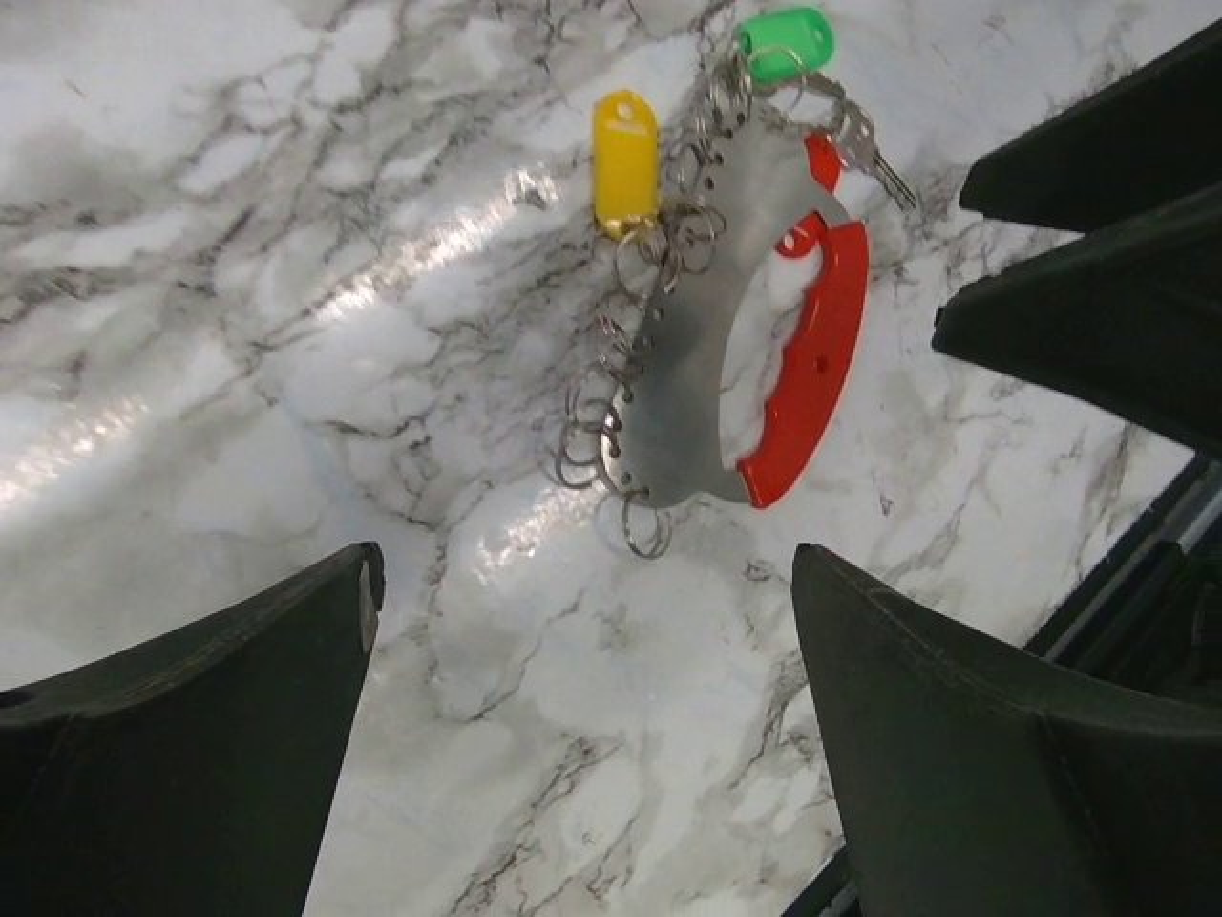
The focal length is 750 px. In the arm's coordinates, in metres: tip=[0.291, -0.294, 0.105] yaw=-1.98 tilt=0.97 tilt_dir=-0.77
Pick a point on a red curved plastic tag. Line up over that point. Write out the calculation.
Red curved plastic tag: at (816, 358)
Spot straight below the gripper: (463, 532)
Gap right in the image ≈ 0.135 m
Gap up in the image ≈ 0.061 m
Image right, in the arm's axes = (cos(yaw), sin(yaw)) = (cos(-1.98), sin(-1.98)) = (-0.398, -0.917)
Image up, in the arm's axes = (-sin(yaw), cos(yaw)) = (0.917, -0.398)
Move = gap right × image right + gap up × image up = 0.135 × (-0.398, -0.917) + 0.061 × (0.917, -0.398) = (0.002, -0.148) m
Target = tip + move = (0.291, -0.294) + (0.002, -0.148) = (0.293, -0.442) m
Length of the move = √(0.002² + (-0.148)²) = 0.148 m
Already lined up (within 0.02 m)? 0.148 ≥ 0.02, so no
